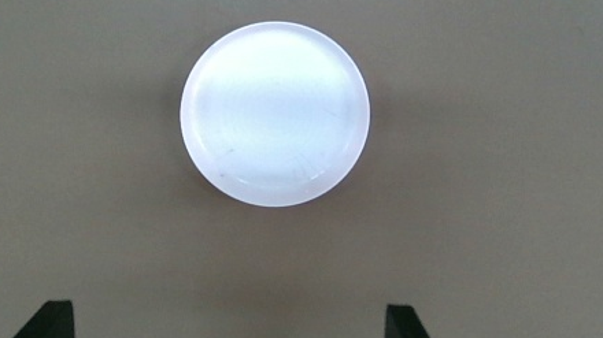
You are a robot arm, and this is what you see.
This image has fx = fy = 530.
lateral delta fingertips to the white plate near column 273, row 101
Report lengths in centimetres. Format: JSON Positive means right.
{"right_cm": 1.8}
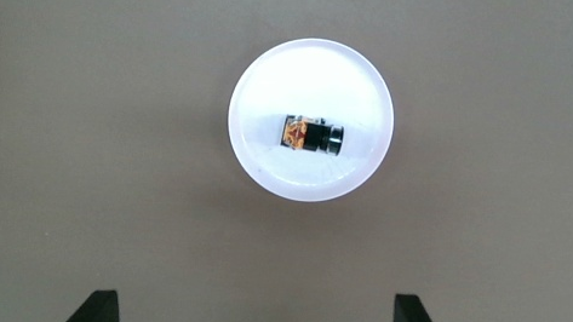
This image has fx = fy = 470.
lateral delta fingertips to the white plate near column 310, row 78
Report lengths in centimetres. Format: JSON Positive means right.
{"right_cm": 3.6}
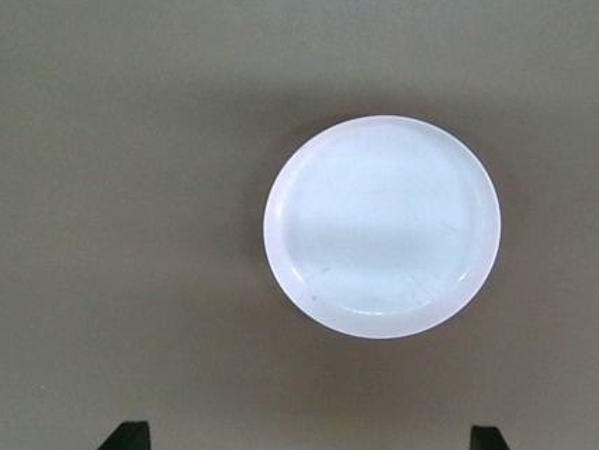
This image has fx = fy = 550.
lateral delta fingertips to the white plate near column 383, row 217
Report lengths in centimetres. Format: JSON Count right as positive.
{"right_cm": 3.9}
